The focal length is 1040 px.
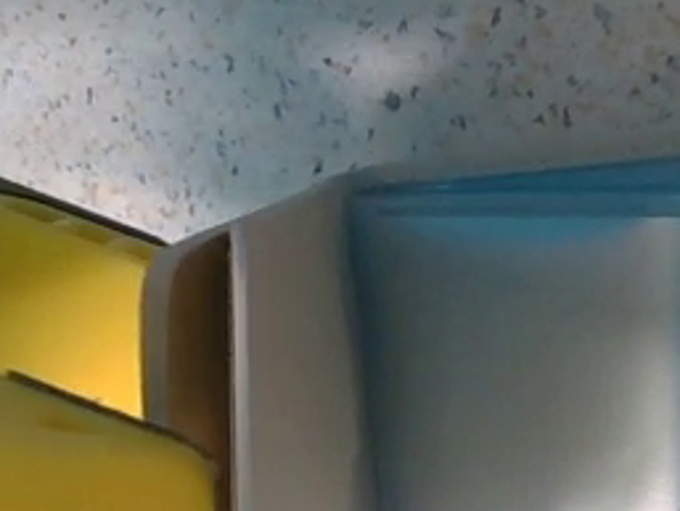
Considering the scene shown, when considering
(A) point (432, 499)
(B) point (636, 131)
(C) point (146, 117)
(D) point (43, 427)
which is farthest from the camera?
(C) point (146, 117)

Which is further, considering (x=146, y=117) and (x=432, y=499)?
(x=146, y=117)

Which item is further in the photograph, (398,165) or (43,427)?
(398,165)

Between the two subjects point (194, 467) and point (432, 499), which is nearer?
point (194, 467)

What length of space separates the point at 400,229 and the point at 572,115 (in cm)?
3.5

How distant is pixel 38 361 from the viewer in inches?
6.23

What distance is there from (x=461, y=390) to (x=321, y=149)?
0.177 ft

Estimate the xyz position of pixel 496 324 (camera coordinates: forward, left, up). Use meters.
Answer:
(0.165, -0.024, -0.011)

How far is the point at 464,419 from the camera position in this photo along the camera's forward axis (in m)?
0.17

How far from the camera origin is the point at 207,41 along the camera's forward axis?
218 mm

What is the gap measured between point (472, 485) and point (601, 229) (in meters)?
0.05

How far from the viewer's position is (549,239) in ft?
0.51

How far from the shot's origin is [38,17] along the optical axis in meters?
0.27

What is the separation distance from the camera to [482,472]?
6.69 inches

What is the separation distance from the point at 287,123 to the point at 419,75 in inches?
1.39

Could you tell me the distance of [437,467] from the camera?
6.91 inches

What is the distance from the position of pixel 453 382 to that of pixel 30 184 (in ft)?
0.54

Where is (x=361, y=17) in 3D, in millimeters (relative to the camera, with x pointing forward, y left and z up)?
(184, -3, 40)

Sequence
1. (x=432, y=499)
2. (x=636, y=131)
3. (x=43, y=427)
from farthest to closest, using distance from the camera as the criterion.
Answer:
1. (x=432, y=499)
2. (x=636, y=131)
3. (x=43, y=427)

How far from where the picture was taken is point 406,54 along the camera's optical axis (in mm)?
177

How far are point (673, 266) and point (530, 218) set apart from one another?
0.073 ft

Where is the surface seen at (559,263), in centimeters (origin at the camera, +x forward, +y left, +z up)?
(15.6, -3.2, -0.1)

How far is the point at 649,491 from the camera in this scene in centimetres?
15.2
